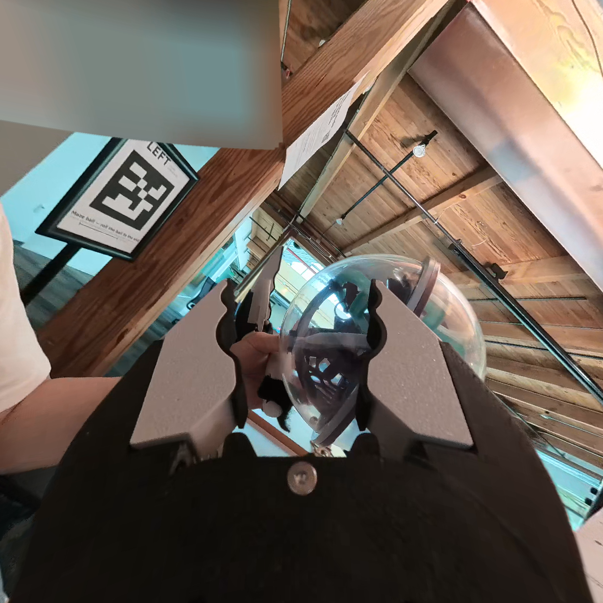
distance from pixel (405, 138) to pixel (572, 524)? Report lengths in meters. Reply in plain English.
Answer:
The vector from pixel (405, 138) to pixel (572, 524) has a length of 6.90m.
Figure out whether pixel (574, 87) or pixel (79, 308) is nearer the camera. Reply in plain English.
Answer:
Of pixel (79, 308) and pixel (574, 87), nearest the camera position is pixel (79, 308).
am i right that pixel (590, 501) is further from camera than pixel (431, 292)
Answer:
yep
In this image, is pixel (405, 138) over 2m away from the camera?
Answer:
yep
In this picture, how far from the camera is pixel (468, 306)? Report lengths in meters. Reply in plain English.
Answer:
The estimated depth of pixel (468, 306) from the camera is 0.17m.
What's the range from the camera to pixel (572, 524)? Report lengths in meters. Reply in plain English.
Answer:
The z-distance from the camera to pixel (572, 524) is 4.42m.
